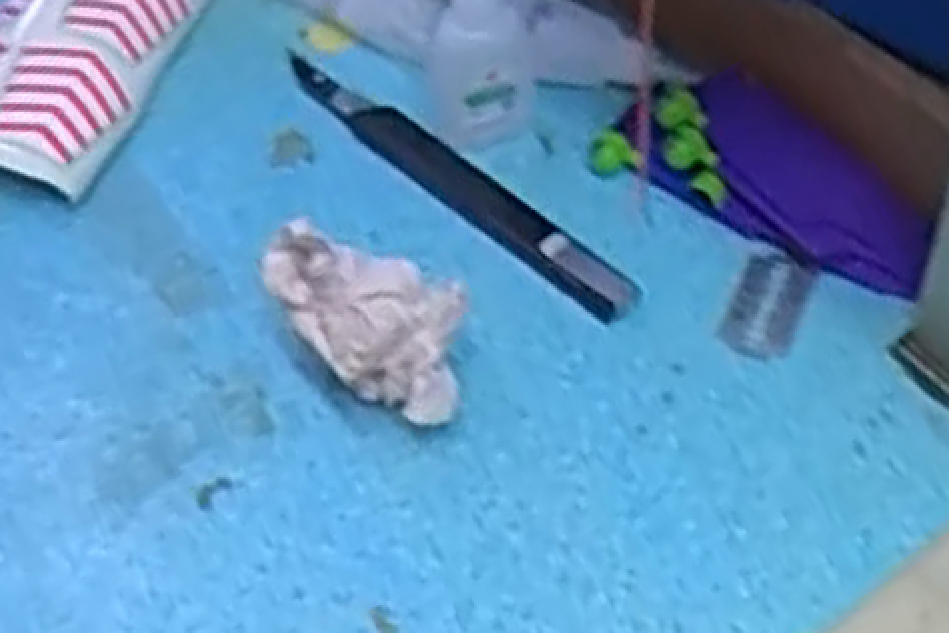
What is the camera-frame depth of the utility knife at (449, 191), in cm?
50.8
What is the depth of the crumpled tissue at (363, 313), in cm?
43.6
